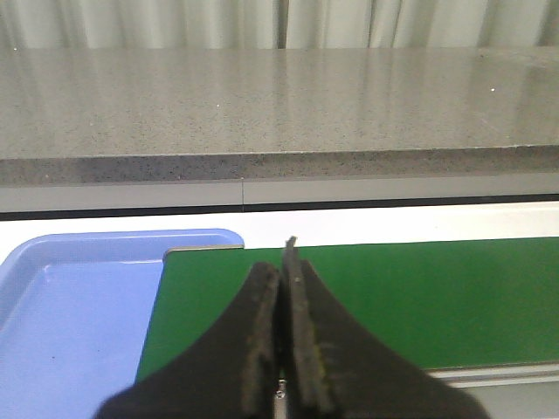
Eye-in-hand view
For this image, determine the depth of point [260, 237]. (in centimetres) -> 56.4 cm
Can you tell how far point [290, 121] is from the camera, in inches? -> 26.3 in
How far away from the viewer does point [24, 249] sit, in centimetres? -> 49.0 cm
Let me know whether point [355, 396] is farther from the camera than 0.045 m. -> yes
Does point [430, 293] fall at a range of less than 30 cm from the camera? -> no
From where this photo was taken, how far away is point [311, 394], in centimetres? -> 6.8 cm
